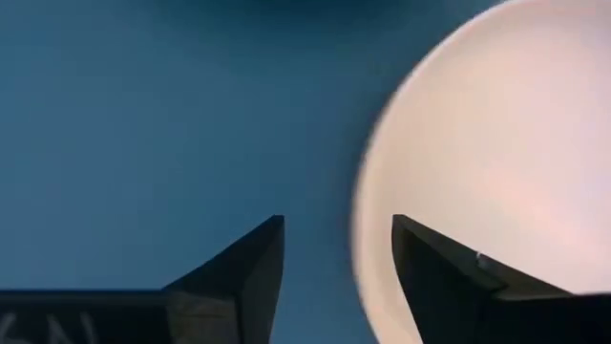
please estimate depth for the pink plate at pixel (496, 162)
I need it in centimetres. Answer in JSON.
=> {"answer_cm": 13.7}
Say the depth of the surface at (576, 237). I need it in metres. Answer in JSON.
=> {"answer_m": 0.144}
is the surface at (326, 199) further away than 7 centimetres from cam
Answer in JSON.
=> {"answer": true}
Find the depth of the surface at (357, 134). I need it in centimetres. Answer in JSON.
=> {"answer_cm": 13.1}
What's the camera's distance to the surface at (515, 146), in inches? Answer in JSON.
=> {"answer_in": 5.4}
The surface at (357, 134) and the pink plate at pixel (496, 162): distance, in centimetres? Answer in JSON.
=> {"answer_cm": 6.4}
